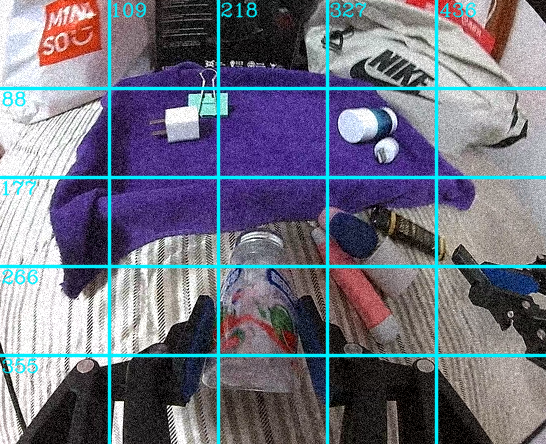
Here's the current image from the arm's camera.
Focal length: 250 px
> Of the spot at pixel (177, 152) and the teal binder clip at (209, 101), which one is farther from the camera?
The teal binder clip at (209, 101).
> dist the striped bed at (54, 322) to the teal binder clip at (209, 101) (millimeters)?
237 millimeters.
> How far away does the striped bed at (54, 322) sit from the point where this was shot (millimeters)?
102 millimeters.
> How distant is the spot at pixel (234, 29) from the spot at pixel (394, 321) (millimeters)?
385 millimeters.
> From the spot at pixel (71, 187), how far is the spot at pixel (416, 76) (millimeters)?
403 millimeters.
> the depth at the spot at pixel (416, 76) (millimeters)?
266 millimeters.
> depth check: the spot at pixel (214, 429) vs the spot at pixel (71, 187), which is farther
The spot at pixel (71, 187).
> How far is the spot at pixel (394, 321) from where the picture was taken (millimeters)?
133 millimeters.
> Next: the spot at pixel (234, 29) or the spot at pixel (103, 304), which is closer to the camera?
The spot at pixel (103, 304).
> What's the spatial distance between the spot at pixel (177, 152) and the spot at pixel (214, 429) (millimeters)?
202 millimeters.
